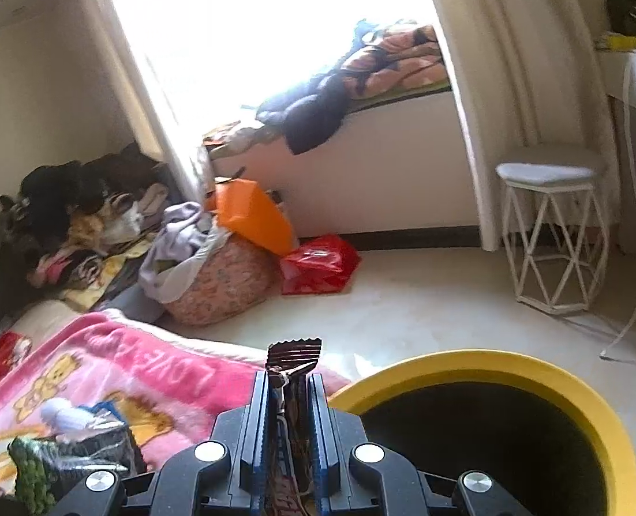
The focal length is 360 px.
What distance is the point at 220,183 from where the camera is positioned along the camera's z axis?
152.3cm

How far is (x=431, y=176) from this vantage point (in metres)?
1.329

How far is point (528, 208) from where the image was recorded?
91.2 cm

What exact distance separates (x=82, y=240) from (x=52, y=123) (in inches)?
50.31

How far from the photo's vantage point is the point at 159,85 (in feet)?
5.299

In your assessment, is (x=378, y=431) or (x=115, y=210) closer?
(x=378, y=431)

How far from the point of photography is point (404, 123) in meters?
1.262

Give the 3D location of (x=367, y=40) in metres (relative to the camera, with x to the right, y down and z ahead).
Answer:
(0.207, -0.858, 1.193)

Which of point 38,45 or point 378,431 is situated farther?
point 38,45

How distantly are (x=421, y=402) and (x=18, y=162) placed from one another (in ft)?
8.897

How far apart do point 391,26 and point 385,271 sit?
3.328 feet

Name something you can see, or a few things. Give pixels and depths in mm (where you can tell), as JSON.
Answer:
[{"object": "patterned basket", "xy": [221, 278], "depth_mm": 1486}, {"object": "red bag", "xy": [320, 263], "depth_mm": 1495}, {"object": "white wire-frame stool", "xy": [550, 229]}, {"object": "orange bag", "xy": [253, 215], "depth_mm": 1532}]

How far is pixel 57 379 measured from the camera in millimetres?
545

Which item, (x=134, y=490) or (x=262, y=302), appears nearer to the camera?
(x=134, y=490)

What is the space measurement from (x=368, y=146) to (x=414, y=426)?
127.2cm

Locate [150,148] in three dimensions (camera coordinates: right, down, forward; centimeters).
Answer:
(-92.2, -64.0, 176.9)

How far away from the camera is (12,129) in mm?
1675

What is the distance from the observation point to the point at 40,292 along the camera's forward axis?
154.6 centimetres
